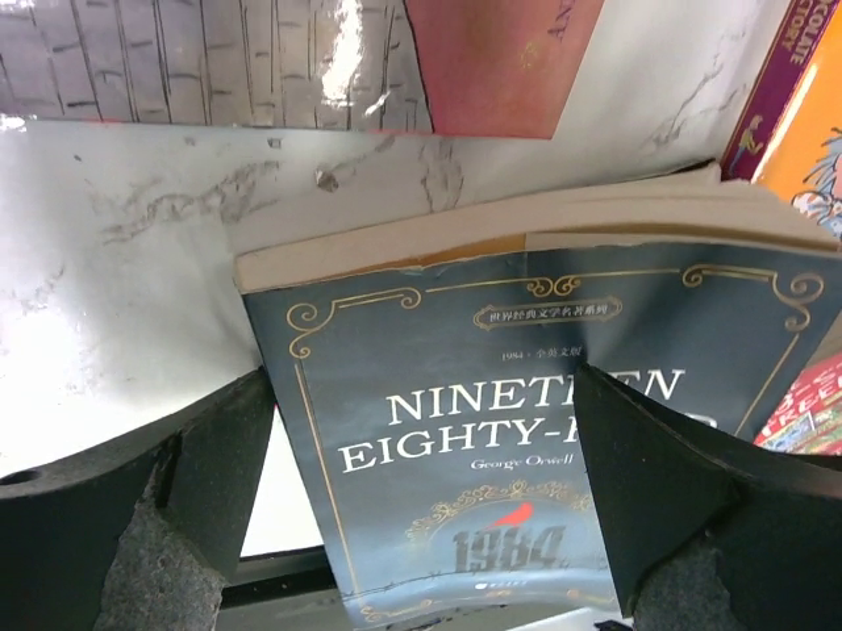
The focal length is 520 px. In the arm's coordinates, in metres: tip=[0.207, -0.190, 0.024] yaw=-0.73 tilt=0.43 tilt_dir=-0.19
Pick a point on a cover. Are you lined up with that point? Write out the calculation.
Cover: at (422, 381)
Where the gripper would land: (422, 381)
Offset right in the image ≈ -0.001 m
Offset up in the image ≈ 0.004 m
Image right, in the arm's axes = (cos(yaw), sin(yaw)) = (cos(-0.73), sin(-0.73)) = (0.745, -0.667)
Image up, in the arm's axes = (-sin(yaw), cos(yaw)) = (0.667, 0.745)
Move = offset right * image right + offset up * image up = -0.001 * (0.745, -0.667) + 0.004 * (0.667, 0.745) = (0.002, 0.004) m
New position = tip + move = (0.207, -0.190) + (0.002, 0.004) = (0.209, -0.186) m
Length of the move = sqrt(0.002^2 + 0.004^2) = 0.004 m
Lined up (within 0.02 m)? 0.004 < 0.02, so yes
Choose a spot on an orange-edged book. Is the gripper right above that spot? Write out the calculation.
Orange-edged book: at (799, 167)
Where the gripper would land: (422, 381)
Offset right in the image ≈ 0.124 m
Offset up in the image ≈ 0.046 m
Image right, in the arm's axes = (cos(yaw), sin(yaw)) = (cos(-0.73), sin(-0.73)) = (0.745, -0.667)
Image up, in the arm's axes = (-sin(yaw), cos(yaw)) = (0.667, 0.745)
Move = offset right * image right + offset up * image up = 0.124 * (0.745, -0.667) + 0.046 * (0.667, 0.745) = (0.123, -0.048) m
New position = tip + move = (0.207, -0.190) + (0.123, -0.048) = (0.330, -0.238) m
Length of the move = sqrt(0.123^2 + (-0.048)^2) = 0.132 m
Lined up (within 0.02 m)? 0.132 >= 0.02, so no
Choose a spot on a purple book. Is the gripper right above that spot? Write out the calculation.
Purple book: at (799, 33)
Where the gripper would land: (422, 381)
Offset right in the image ≈ 0.110 m
Offset up in the image ≈ 0.082 m
Image right, in the arm's axes = (cos(yaw), sin(yaw)) = (cos(-0.73), sin(-0.73)) = (0.745, -0.667)
Image up, in the arm's axes = (-sin(yaw), cos(yaw)) = (0.667, 0.745)
Move = offset right * image right + offset up * image up = 0.110 * (0.745, -0.667) + 0.082 * (0.667, 0.745) = (0.137, -0.012) m
New position = tip + move = (0.207, -0.190) + (0.137, -0.012) = (0.344, -0.202) m
Length of the move = sqrt(0.137^2 + (-0.012)^2) = 0.138 m
Lined up (within 0.02 m)? 0.138 >= 0.02, so no
